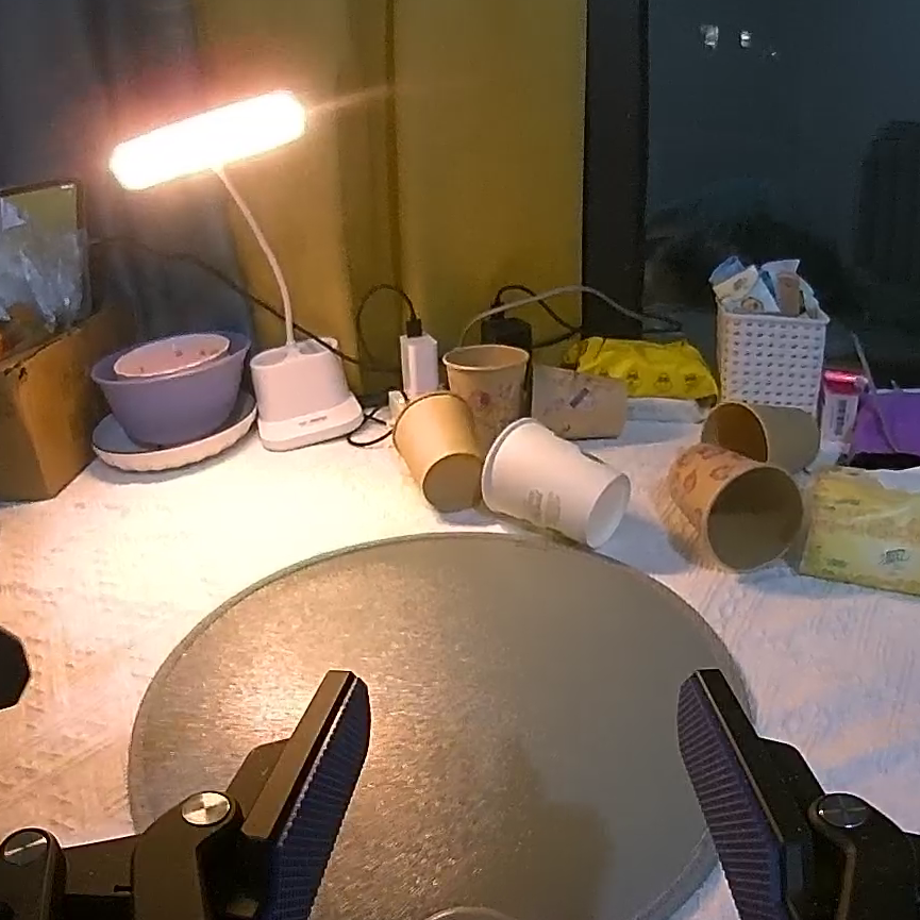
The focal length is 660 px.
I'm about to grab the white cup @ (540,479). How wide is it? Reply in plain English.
I'd put it at 58 mm.
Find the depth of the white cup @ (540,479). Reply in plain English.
427 mm.
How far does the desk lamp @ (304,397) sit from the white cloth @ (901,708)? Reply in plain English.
My estimate is 567 mm.
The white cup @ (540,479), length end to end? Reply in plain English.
Around 98 mm long.
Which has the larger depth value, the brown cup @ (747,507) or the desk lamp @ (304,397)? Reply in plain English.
Probably the desk lamp.
